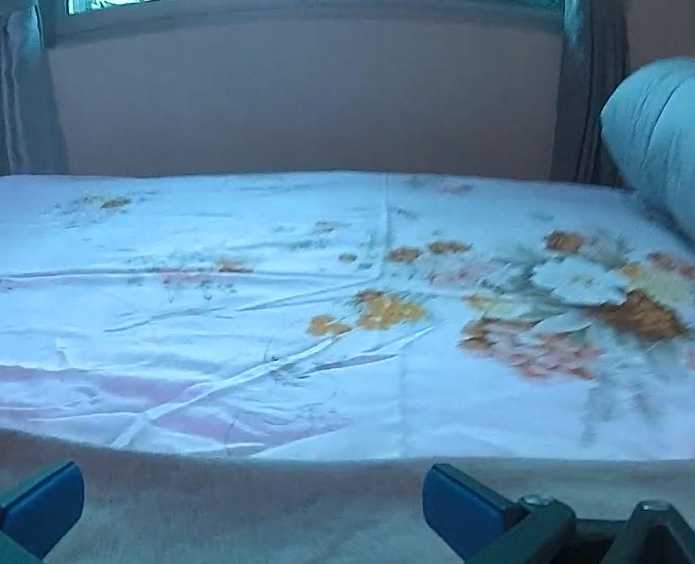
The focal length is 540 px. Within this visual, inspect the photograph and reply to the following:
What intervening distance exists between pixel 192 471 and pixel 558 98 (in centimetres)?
157.9

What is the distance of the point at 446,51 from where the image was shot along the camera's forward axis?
147.7 cm

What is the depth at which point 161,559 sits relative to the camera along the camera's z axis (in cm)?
23.0

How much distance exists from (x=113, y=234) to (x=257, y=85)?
0.931 metres

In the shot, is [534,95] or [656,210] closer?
[656,210]

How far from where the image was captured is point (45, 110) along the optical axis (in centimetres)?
144.3

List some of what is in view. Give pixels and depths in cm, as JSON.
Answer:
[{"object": "sheet", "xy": [195, 297], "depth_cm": 52.3}, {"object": "pants", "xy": [254, 536], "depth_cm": 24.9}]

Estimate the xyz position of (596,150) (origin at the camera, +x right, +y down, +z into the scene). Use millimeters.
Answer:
(735, -394, 1447)

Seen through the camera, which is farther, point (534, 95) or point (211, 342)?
point (534, 95)

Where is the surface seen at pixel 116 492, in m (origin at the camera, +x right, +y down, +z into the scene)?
(-0.123, 0.113, 0.260)

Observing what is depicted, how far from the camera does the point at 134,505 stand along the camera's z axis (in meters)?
0.254

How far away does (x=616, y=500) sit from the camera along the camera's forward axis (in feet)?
0.919

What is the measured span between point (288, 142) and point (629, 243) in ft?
3.462

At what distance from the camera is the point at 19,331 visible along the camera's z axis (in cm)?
44.9

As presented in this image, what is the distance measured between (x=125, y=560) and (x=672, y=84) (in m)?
0.996

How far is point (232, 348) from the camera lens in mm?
435

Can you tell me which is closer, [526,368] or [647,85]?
[526,368]

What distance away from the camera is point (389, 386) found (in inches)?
15.50
